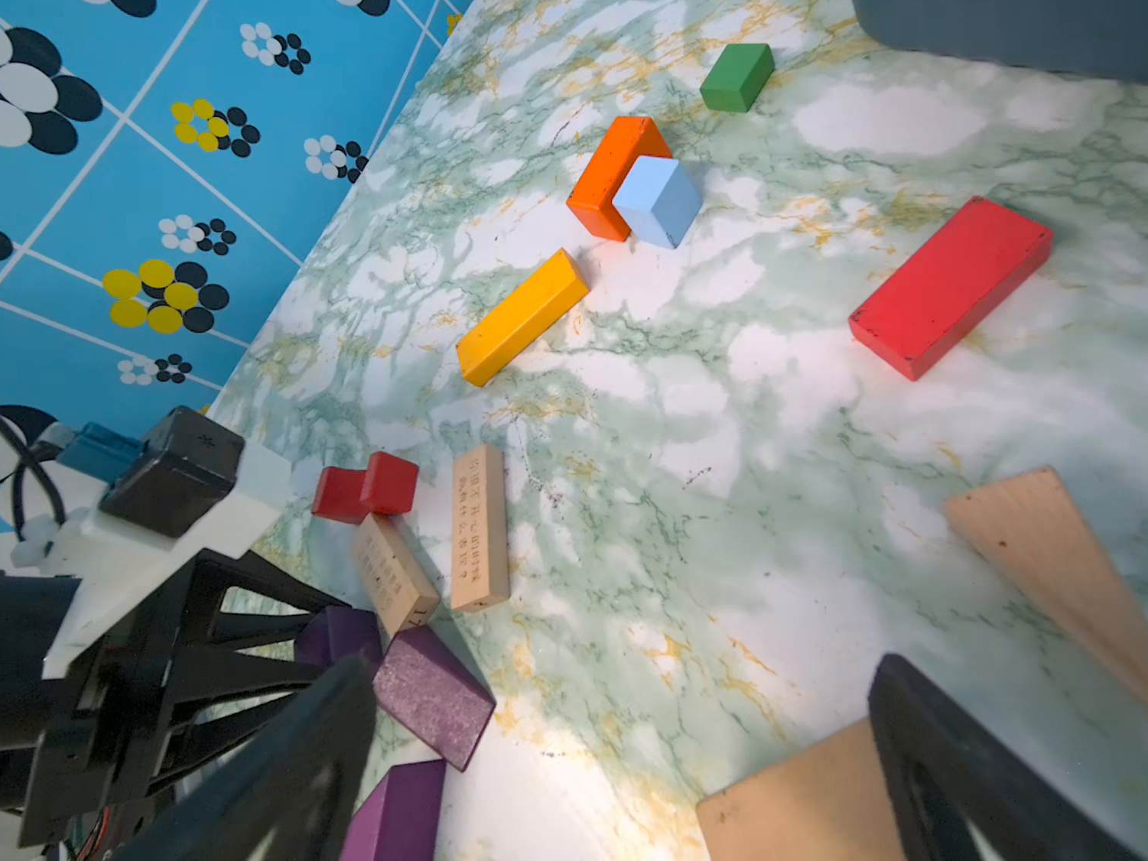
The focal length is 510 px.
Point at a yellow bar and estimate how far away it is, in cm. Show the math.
Position in the image: (556, 289)
Edges: (463, 371), (577, 268)
Apparent size = √((577 - 463)² + (371 - 268)²) = 154 px
True size ≈ 8.8 cm
Depth = focal length × true size / apparent size = 510 × 8.8 / 154 = 29.1 cm
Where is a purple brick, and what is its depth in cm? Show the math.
Position in the image: (428, 690)
Edges: (386, 652), (483, 731)
Apparent size = √((483 - 386)² + (731 - 652)²) = 125 px
True size ≈ 5.7 cm
Depth = focal length × true size / apparent size = 510 × 5.7 / 125 = 23.3 cm
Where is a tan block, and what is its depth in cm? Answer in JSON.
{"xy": [479, 505], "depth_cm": 25.6}
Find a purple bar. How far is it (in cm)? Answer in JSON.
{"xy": [342, 633], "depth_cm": 26.7}
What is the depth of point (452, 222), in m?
0.42
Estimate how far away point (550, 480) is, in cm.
25.5
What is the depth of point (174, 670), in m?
0.20
